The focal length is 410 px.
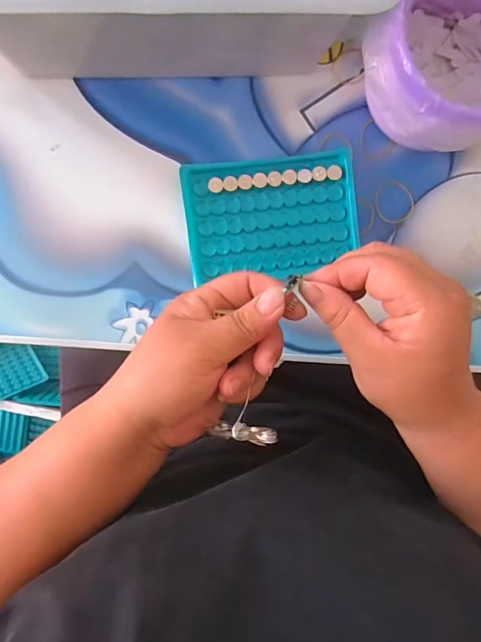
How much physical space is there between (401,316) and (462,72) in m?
0.207

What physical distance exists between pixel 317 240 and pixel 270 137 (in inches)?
3.52

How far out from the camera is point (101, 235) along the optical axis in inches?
12.60

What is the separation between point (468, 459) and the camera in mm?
230

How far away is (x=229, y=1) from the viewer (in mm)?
219

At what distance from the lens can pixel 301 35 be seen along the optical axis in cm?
30.8

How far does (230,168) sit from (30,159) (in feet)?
0.496

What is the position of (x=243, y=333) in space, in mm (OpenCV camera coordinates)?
(2, 7, 226)

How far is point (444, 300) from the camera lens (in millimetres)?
202

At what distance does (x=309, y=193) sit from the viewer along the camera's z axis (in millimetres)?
322

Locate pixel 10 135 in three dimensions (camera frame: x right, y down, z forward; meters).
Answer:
(-0.173, -0.140, 0.311)

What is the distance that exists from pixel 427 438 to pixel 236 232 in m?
0.194

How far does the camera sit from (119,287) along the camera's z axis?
1.056 feet

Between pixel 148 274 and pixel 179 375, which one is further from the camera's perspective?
pixel 148 274

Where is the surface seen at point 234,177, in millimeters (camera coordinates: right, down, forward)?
(-4, -109, 315)

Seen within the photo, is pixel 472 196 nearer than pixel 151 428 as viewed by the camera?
No

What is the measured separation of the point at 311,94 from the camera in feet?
1.073

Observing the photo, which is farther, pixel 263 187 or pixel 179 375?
pixel 263 187

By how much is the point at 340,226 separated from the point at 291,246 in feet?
0.135

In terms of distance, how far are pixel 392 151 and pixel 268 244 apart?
4.90 inches

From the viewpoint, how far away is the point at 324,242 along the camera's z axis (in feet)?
1.061
